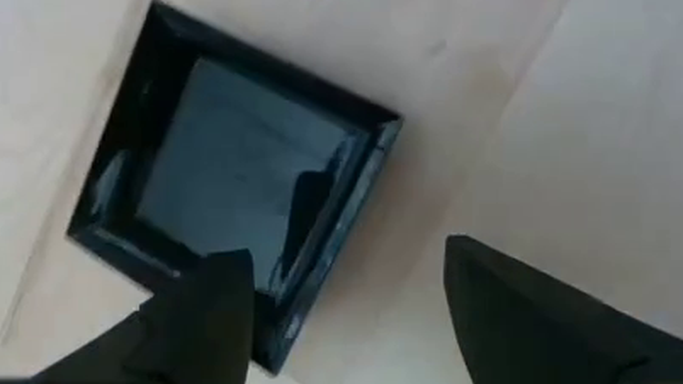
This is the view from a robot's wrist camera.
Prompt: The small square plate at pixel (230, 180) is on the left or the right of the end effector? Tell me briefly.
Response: The small square plate at pixel (230, 180)? left.

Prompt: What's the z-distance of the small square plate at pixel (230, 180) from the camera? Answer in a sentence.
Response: It's 13.1 centimeters away.

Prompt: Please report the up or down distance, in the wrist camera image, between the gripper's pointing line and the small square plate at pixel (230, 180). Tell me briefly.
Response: 0.6 centimeters up.

